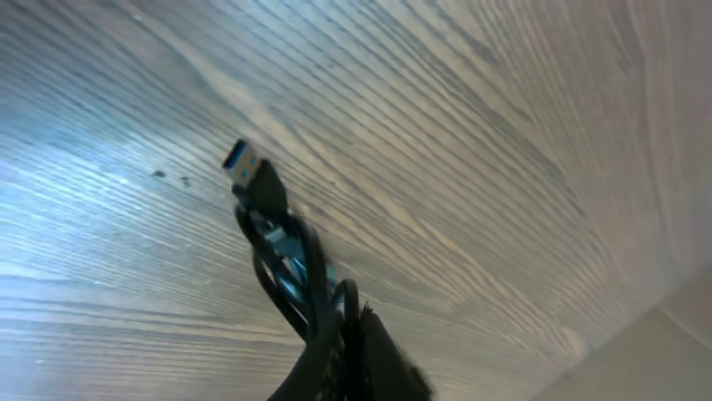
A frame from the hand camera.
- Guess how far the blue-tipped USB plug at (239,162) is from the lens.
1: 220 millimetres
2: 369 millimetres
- 1
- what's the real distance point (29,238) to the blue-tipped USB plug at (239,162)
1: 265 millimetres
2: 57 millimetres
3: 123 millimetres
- 3
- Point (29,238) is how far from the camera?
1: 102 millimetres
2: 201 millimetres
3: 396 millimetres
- 2
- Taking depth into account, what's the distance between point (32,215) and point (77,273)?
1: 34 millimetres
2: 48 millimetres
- 2
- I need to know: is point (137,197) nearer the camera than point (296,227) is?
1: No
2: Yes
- 2
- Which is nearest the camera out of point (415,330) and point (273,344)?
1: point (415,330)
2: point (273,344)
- 2
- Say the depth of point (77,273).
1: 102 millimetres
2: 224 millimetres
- 2
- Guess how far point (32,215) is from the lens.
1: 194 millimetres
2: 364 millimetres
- 1
